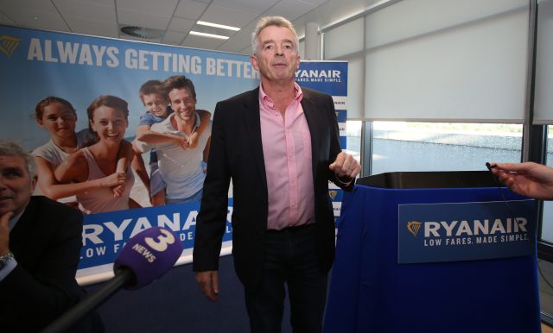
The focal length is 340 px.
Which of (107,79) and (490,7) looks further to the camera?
(490,7)

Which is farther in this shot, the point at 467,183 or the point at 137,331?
the point at 137,331

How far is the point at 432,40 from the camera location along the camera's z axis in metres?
3.96

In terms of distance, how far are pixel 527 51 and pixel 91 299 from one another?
3.80 m

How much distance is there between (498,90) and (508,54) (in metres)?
0.33

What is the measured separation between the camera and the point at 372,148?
5.25m

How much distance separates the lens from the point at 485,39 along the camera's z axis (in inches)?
133

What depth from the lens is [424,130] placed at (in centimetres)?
469

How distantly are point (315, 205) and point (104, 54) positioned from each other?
2.00 meters

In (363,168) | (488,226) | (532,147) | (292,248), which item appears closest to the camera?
(488,226)

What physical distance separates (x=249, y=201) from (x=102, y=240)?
1.75m

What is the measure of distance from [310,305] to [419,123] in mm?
3919

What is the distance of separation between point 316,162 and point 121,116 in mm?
1813

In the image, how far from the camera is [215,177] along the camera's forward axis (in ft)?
4.15

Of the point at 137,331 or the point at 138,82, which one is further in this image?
the point at 138,82

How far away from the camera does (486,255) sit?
28.2 inches

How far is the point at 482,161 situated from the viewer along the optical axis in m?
4.04

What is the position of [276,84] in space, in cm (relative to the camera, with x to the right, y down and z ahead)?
(0, -31, 129)

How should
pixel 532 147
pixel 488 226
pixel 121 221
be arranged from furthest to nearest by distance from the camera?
pixel 532 147, pixel 121 221, pixel 488 226

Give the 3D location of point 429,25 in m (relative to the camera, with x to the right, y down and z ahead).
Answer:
(1.78, -1.65, 3.99)

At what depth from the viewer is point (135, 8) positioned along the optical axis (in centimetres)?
486

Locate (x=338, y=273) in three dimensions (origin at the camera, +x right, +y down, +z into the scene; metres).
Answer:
(0.14, 0.24, 0.76)

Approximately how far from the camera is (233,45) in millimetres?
7055
